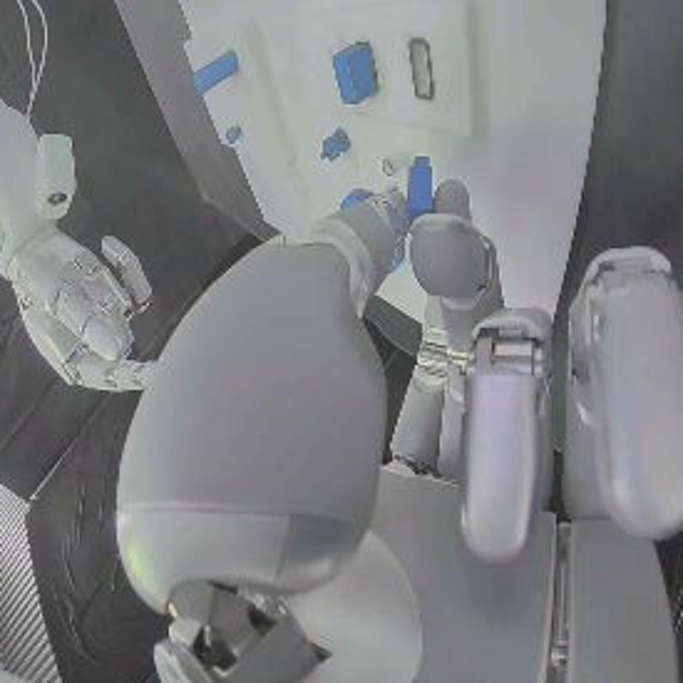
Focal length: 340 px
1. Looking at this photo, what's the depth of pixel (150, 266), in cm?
123.9cm.
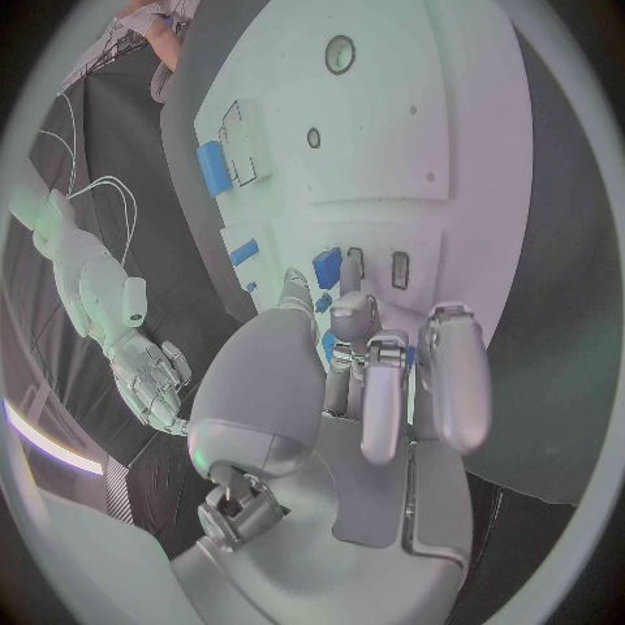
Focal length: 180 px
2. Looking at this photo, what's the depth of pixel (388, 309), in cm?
14.9cm.
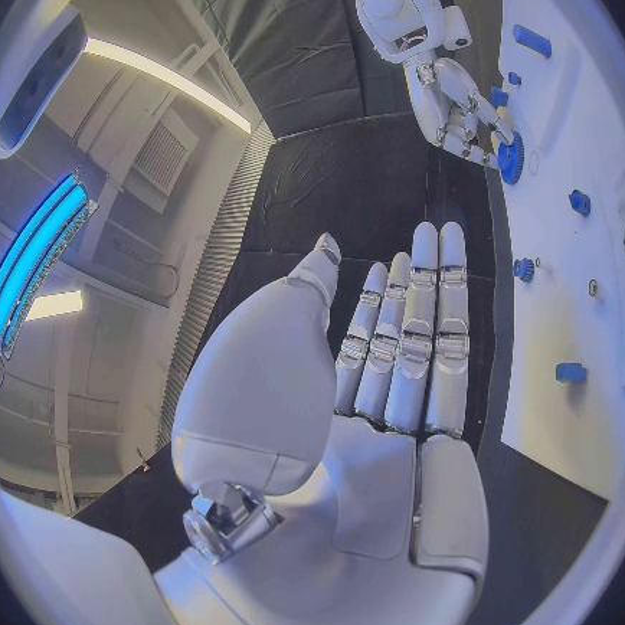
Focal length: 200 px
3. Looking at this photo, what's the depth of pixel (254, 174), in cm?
132.8cm.
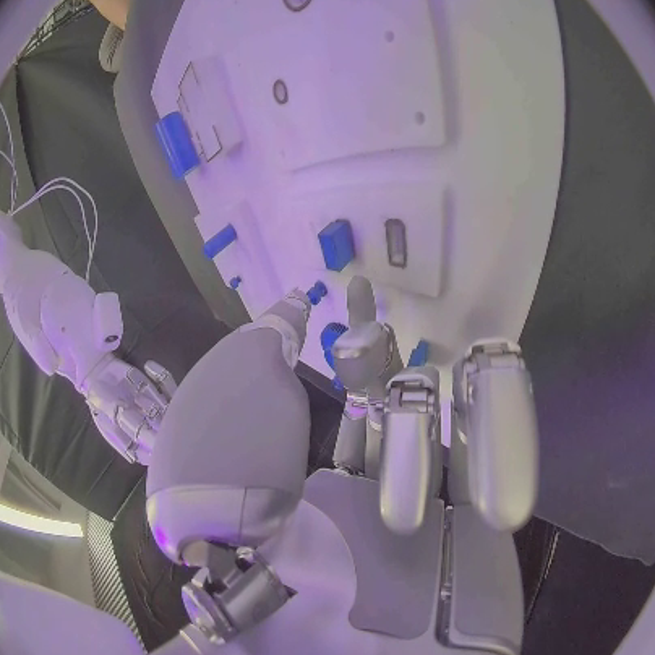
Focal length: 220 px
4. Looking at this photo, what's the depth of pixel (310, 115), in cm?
10.3cm.
